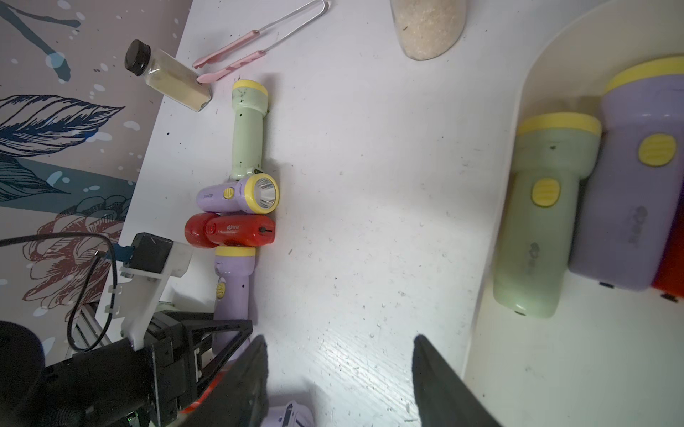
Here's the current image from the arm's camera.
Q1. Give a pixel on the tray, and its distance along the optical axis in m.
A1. (x=555, y=369), 0.16 metres

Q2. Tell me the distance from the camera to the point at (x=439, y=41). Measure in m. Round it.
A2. 0.22 metres or so.

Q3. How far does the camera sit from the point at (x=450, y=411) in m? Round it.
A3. It's roughly 0.07 metres from the lens.

